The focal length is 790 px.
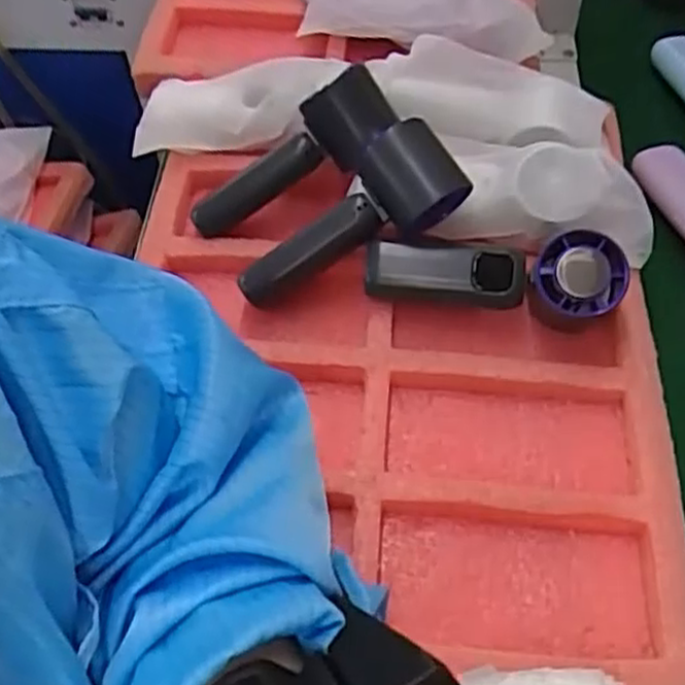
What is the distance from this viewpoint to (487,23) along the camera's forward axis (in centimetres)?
56.1

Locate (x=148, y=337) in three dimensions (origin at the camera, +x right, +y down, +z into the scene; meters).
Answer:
(-0.093, -0.003, 0.380)

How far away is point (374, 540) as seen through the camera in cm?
41.5

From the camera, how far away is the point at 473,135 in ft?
1.739

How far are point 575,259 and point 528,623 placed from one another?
0.200 m

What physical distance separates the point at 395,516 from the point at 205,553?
0.150 metres

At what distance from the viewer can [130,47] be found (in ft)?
2.502

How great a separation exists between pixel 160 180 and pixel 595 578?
38.1cm

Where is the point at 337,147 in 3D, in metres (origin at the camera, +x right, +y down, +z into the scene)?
(-0.003, -0.131, 0.529)

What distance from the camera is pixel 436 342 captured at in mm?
478

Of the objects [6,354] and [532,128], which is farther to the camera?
[532,128]

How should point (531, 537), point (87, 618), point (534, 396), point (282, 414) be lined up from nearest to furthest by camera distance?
point (87, 618) < point (282, 414) < point (531, 537) < point (534, 396)

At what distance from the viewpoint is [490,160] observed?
510 mm

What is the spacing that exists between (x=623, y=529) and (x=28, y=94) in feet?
2.496

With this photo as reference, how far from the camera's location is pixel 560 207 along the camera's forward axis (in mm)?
486

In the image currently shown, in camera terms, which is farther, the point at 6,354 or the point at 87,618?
the point at 87,618

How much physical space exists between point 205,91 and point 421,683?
0.438 meters

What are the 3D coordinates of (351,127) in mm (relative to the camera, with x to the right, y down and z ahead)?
(6, -143, 519)

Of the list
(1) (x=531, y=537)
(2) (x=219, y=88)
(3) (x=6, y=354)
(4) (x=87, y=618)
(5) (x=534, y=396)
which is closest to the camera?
(3) (x=6, y=354)

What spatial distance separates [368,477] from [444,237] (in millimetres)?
169

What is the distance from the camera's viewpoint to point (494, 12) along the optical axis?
1.840ft

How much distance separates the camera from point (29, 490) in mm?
262
